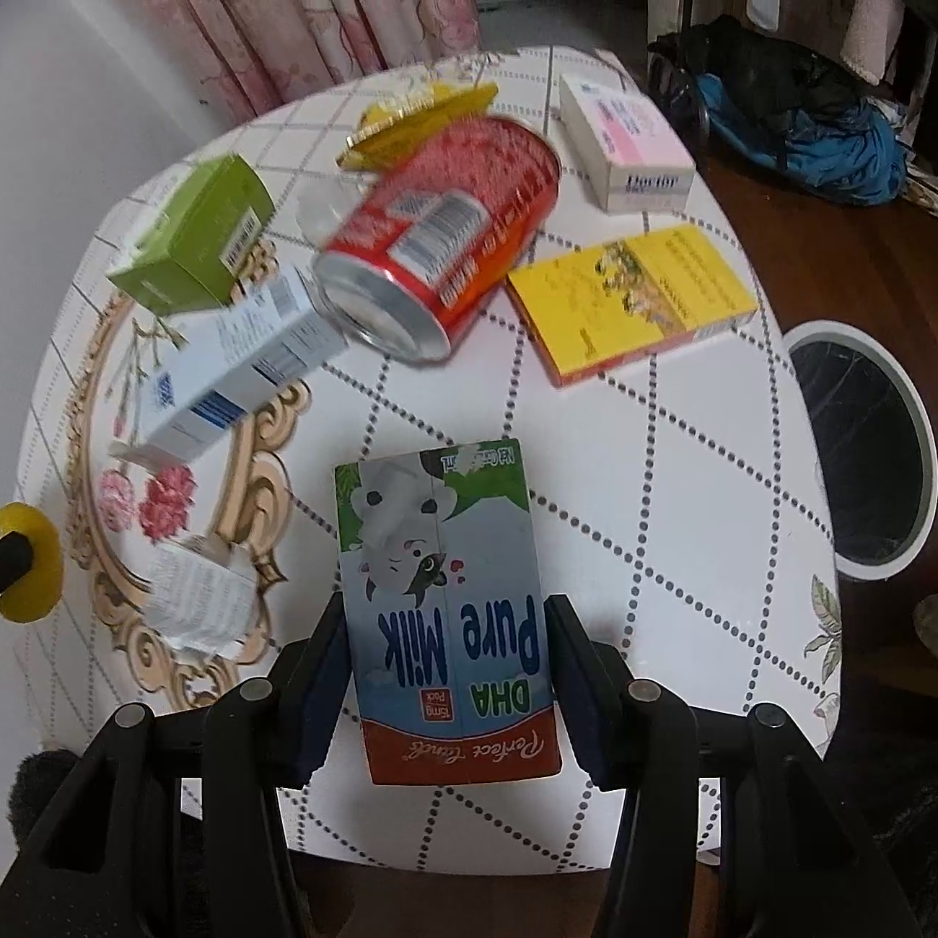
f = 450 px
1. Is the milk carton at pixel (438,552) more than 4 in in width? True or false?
False.
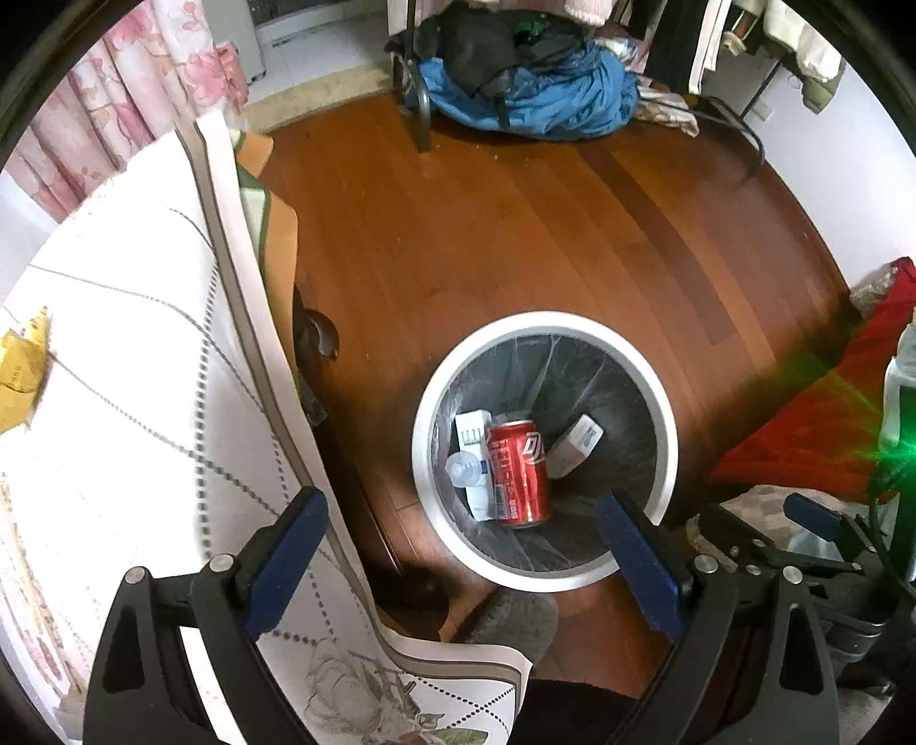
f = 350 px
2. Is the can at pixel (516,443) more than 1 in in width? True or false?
True.
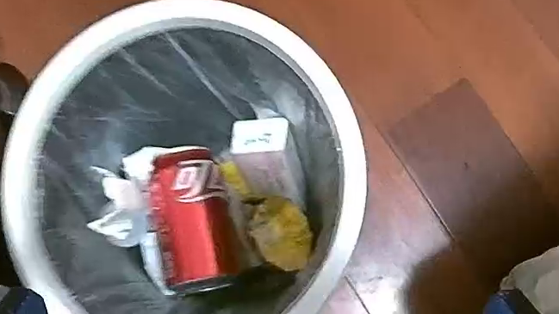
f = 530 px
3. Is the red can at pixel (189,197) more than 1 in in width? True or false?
True.
